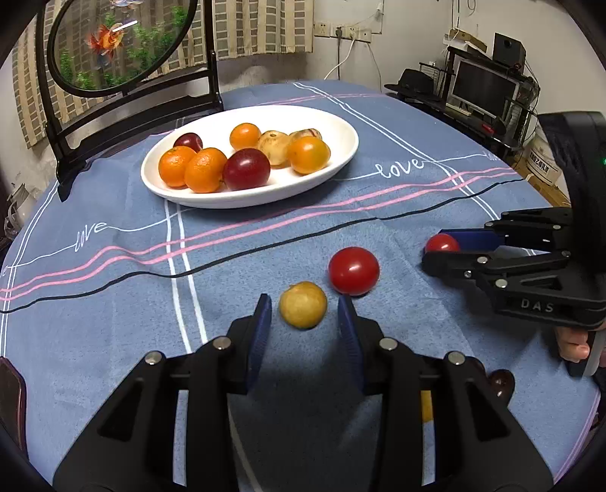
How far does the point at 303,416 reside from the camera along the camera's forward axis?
97 mm

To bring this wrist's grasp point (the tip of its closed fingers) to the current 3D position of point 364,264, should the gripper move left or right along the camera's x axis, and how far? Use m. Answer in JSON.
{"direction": "right", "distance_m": 0.037}

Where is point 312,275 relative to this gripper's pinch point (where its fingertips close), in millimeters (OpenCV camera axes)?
(7, -11, 28)

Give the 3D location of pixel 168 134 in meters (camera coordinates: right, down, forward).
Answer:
(-0.254, -0.200, 0.352)

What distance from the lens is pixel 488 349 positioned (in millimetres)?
112

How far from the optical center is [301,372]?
11.4cm

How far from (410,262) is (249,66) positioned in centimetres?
109.3

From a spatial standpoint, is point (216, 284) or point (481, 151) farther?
point (481, 151)

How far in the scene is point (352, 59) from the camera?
94.5 cm

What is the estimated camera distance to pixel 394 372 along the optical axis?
0.197 feet

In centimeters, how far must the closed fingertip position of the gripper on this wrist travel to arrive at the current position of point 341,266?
3.1

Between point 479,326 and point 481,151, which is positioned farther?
point 481,151

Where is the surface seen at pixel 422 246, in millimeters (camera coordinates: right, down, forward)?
(98, 5, 173)

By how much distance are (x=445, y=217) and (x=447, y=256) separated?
8.1cm

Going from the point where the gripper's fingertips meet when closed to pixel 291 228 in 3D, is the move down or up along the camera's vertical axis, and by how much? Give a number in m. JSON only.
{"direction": "up", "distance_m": 0.044}

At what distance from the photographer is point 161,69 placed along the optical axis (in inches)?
22.35

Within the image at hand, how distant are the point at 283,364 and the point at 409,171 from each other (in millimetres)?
243

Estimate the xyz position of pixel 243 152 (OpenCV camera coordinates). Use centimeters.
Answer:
(-5.0, -7.4, 18.2)

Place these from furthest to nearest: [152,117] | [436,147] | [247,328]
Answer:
[152,117] → [436,147] → [247,328]

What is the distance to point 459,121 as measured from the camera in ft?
2.529

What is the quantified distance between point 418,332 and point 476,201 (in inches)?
7.32

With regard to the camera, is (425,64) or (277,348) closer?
(277,348)

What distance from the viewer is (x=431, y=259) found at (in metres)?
0.149

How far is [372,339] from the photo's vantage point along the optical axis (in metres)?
0.081

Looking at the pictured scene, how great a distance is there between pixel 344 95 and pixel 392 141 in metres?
0.227

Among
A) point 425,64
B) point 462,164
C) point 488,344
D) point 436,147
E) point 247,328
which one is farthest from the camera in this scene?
point 425,64

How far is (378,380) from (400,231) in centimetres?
14.2
